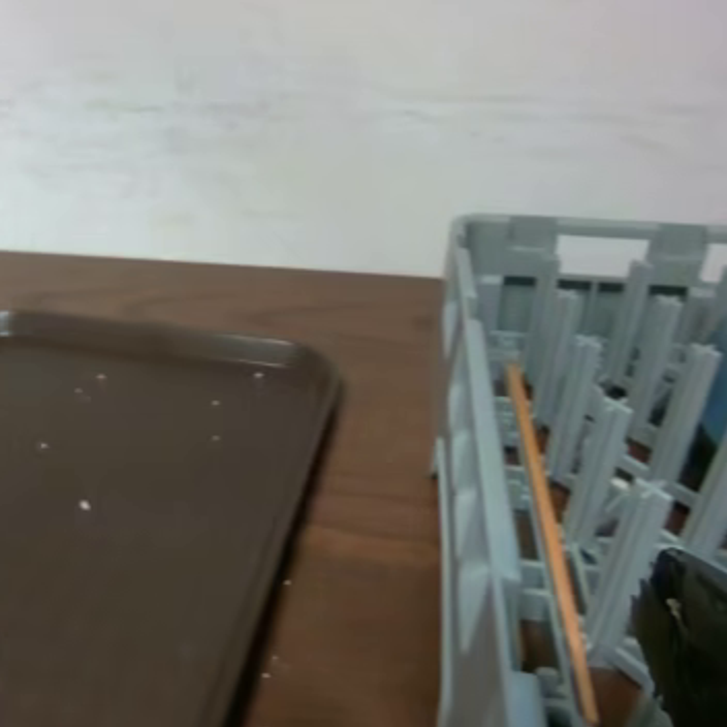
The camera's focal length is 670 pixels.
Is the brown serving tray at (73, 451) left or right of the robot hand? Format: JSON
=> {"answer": "left"}
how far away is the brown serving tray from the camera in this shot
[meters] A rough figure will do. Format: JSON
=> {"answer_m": 0.39}
